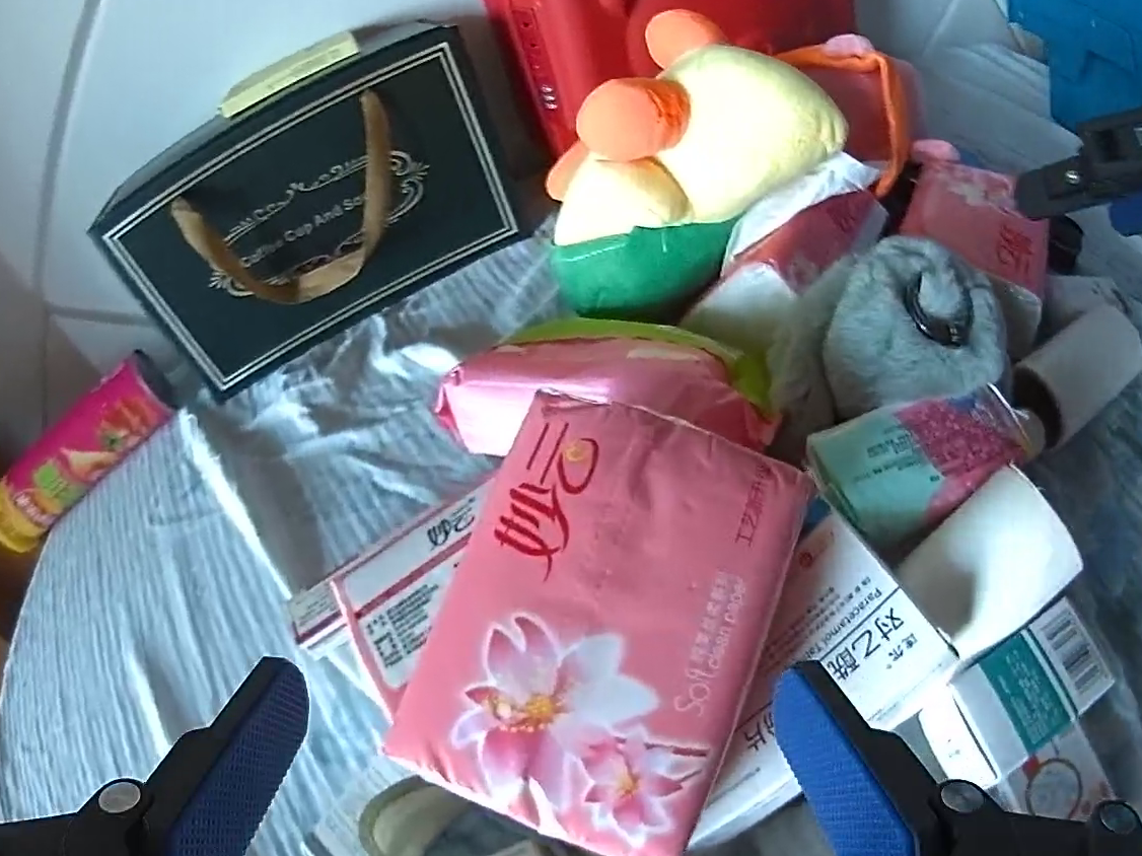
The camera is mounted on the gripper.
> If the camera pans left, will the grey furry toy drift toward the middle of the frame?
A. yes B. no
B
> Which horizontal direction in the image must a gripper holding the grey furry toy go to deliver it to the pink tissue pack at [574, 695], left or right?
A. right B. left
B
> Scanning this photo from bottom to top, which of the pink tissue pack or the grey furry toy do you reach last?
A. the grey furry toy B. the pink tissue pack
A
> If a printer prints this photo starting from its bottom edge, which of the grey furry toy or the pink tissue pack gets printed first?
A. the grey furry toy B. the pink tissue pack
B
